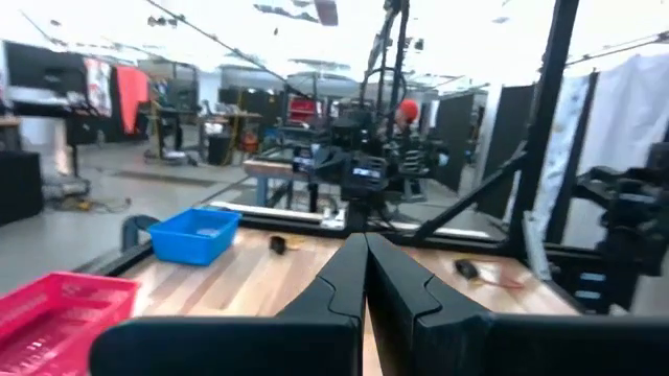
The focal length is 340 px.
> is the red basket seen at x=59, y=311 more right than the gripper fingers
no
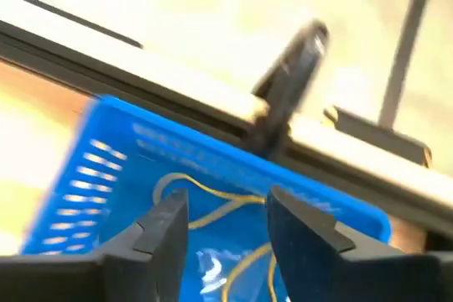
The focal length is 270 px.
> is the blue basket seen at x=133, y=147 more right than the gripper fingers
no
